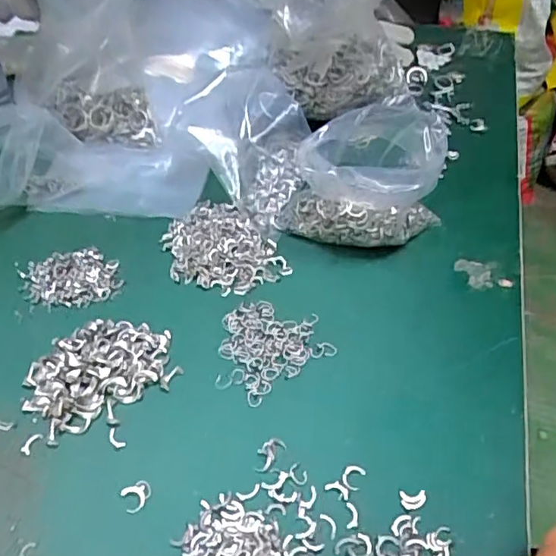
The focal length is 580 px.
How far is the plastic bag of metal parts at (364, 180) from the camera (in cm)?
46.1
